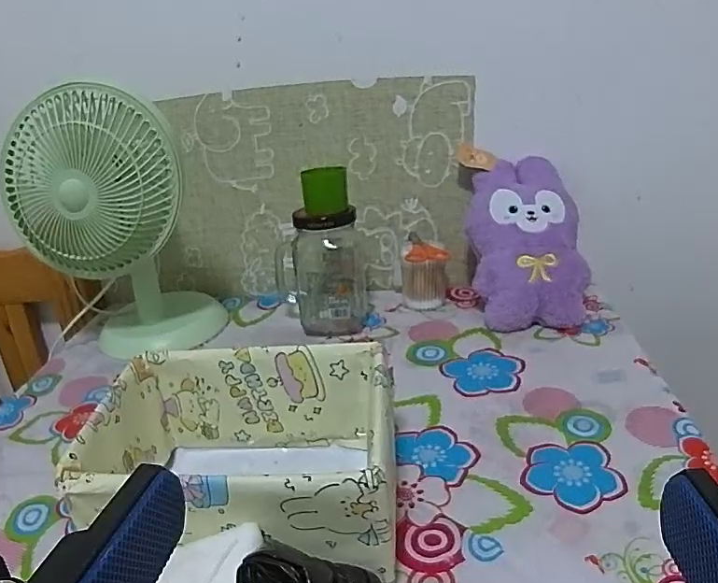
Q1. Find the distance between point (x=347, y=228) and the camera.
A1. 631 mm.

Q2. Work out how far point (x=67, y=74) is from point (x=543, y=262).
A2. 692 mm.

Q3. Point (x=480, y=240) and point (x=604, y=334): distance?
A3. 180 mm.

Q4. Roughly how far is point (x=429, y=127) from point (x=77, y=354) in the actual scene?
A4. 532 mm.

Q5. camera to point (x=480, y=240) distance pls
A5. 661 mm.

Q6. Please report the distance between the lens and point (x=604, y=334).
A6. 605 mm.

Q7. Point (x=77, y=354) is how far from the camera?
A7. 670 mm.

